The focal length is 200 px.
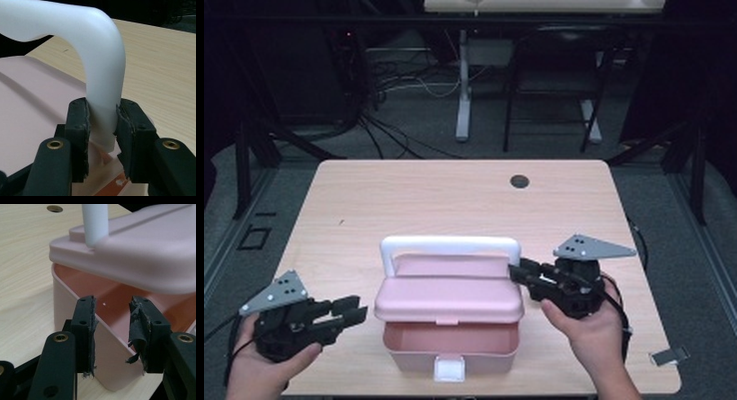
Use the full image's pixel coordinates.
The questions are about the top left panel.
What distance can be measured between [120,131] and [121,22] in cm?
60.9

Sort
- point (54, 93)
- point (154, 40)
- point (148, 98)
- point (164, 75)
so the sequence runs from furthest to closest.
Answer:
point (154, 40) → point (164, 75) → point (148, 98) → point (54, 93)

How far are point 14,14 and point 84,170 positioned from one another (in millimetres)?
97

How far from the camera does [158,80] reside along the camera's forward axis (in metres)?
0.425

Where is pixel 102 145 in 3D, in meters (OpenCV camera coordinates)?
(0.003, 0.026, 0.106)

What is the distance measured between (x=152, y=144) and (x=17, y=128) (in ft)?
0.254

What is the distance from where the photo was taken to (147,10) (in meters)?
1.668

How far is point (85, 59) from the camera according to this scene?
8.6 centimetres

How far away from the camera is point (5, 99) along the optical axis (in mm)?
154

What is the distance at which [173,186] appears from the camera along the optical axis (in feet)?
0.177

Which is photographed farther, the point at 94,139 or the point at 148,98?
the point at 148,98

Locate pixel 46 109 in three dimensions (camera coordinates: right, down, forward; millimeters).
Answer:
(-38, 8, 141)

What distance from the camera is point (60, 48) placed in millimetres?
585

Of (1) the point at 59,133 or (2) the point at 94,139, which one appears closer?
(1) the point at 59,133

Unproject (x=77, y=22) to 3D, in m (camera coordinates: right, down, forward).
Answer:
(-0.009, -0.031, 0.081)

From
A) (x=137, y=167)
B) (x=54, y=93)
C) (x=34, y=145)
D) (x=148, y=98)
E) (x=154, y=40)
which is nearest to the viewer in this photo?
(x=137, y=167)

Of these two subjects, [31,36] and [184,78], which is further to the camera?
[184,78]

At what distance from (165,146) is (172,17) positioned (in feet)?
6.764

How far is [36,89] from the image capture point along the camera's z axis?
0.172 metres

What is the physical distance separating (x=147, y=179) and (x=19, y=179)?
0.158 ft

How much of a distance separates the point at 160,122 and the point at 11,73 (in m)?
0.260

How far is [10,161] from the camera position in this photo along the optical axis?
88mm

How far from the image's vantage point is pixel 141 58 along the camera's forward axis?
48.7 centimetres
